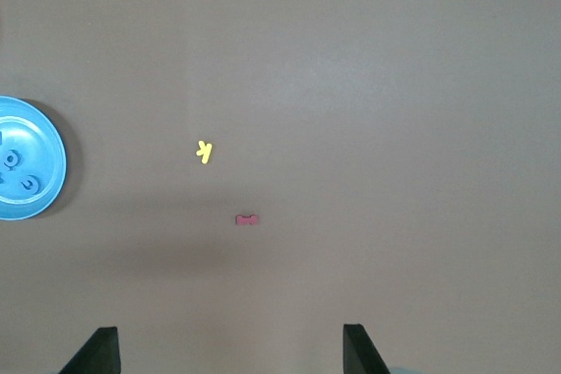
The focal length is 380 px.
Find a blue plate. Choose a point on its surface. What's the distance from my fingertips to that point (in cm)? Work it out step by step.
Where the fingertips would meet: pixel (230, 332), depth ≈ 16.4 cm
Blue plate: pixel (3, 148), depth ≈ 61.9 cm
Ahead = object depth − fingertip depth = 61.9 − 16.4 = 45.5 cm
Right of the fingertips ≈ -40.3 cm
Down from the fingertips ≈ -13.4 cm
Distance = √(ahead² + right² + down²) = √(45.5² + (-40.3)² + (-13.4)²) = 62.2 cm
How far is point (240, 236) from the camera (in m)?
0.644
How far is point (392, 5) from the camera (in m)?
0.579
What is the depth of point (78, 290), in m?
0.665
